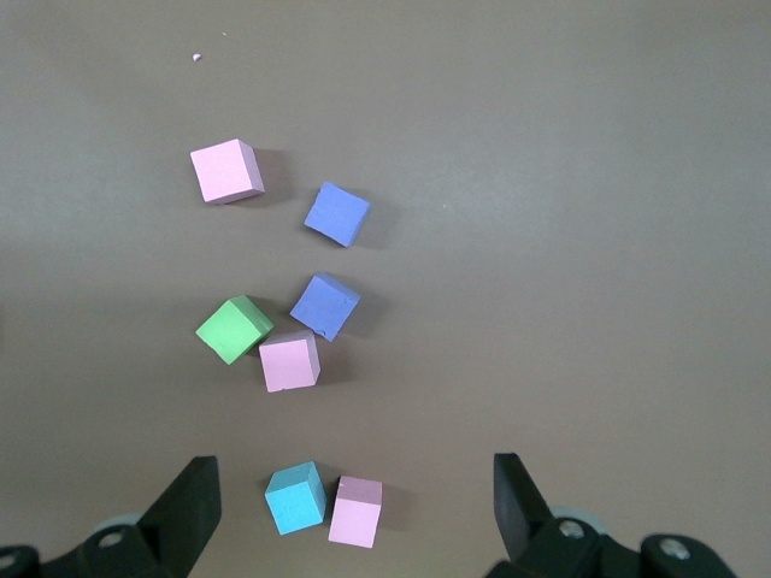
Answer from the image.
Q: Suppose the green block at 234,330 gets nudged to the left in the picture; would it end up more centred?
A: no
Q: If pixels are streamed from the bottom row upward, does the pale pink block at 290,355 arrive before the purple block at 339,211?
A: yes
